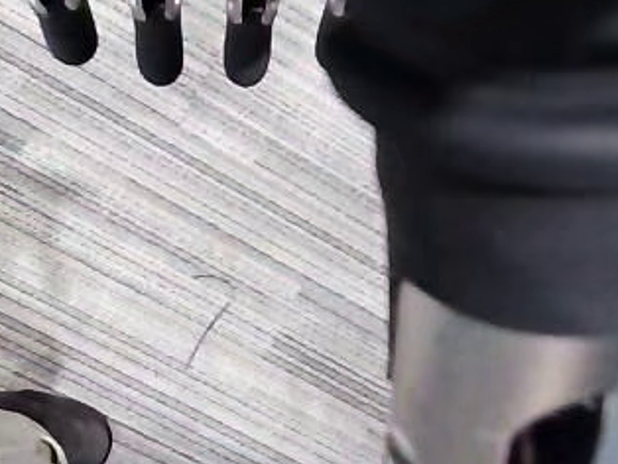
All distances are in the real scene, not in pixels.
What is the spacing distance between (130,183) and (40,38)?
170mm

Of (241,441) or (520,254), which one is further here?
(241,441)

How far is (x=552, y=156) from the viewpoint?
0.067 metres

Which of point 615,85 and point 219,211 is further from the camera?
point 219,211

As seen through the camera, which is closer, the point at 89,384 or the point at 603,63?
the point at 603,63

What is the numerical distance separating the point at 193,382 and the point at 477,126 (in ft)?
1.816

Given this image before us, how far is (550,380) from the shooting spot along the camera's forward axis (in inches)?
3.24

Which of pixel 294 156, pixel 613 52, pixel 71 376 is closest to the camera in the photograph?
pixel 613 52

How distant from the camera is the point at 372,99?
0.070 metres

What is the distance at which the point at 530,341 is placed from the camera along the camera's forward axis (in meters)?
0.079

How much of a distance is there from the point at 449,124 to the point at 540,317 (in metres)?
0.027

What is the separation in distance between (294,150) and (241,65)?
458mm

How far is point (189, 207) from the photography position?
596 millimetres

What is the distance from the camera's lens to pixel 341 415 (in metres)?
0.633

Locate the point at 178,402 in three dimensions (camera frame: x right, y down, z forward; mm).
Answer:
(-129, 166, 573)

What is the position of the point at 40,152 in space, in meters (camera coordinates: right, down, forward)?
(-0.260, -0.077, 0.544)

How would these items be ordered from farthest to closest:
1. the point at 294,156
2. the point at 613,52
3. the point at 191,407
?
the point at 294,156 → the point at 191,407 → the point at 613,52

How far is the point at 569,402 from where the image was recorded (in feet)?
0.279

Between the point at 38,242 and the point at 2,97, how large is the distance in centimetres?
14.5

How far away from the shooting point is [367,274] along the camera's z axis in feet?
2.172

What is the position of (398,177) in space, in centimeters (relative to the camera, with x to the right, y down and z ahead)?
(1.0, -0.7, 7.4)

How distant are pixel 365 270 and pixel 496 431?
1.885ft

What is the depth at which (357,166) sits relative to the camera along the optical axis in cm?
67.2
